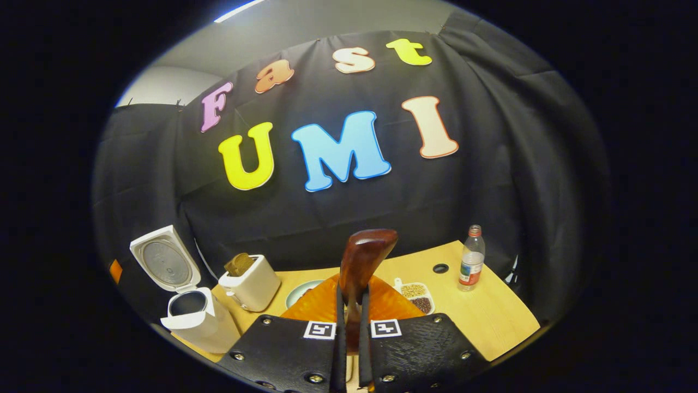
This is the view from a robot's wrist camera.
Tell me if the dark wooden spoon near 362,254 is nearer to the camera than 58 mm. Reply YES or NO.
NO
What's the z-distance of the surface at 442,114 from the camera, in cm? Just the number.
58.2
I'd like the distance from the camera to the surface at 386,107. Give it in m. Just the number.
0.610
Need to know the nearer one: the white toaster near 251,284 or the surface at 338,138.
white toaster near 251,284
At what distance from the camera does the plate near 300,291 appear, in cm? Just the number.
50.6
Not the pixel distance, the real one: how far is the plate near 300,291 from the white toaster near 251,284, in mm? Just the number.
173
